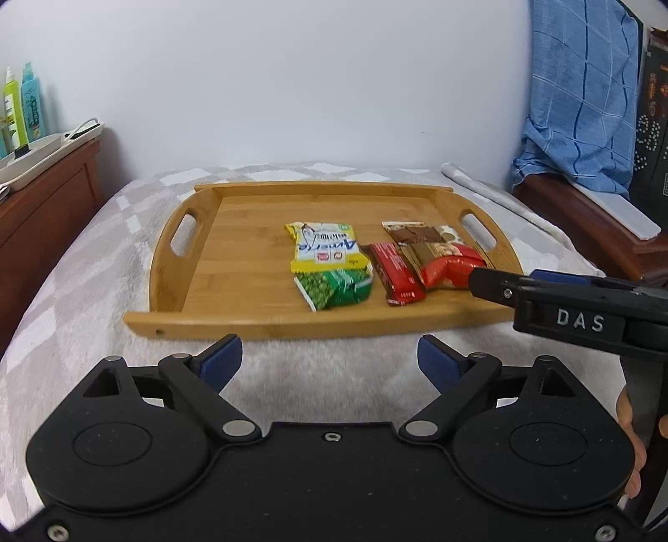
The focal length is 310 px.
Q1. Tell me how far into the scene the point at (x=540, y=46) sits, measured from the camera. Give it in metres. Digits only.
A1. 0.437

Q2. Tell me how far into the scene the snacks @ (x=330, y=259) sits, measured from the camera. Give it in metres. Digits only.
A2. 0.281

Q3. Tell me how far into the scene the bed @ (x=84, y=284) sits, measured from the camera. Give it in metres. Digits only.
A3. 0.278

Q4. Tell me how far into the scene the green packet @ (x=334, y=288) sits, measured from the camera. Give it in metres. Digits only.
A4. 0.242

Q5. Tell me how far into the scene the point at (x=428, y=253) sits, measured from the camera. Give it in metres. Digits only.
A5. 0.277

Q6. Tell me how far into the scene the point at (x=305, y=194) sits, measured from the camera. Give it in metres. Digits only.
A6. 0.423

